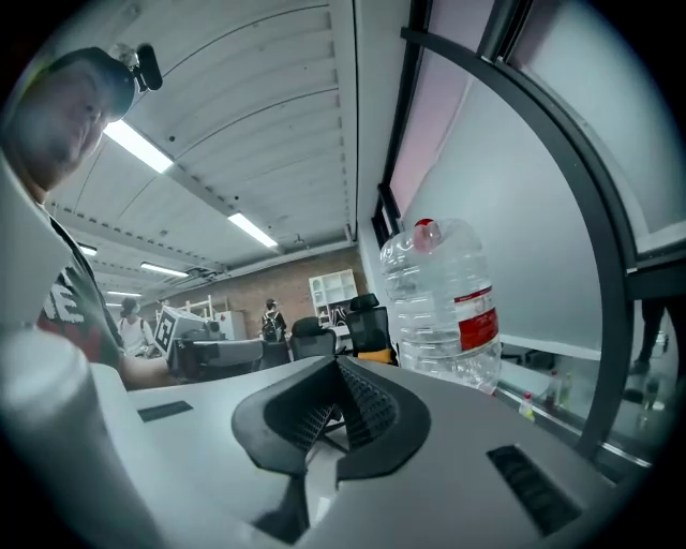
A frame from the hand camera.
Prompt: The surface at column 407, row 223 — depth? Tell me briefly.
Response: 1.64 metres.

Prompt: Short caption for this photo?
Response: Gripper near a large clear bottle

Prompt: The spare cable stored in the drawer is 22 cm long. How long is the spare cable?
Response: The spare cable is 22 cm long.

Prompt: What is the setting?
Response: An indoor office or workshop

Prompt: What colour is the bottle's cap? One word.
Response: Red

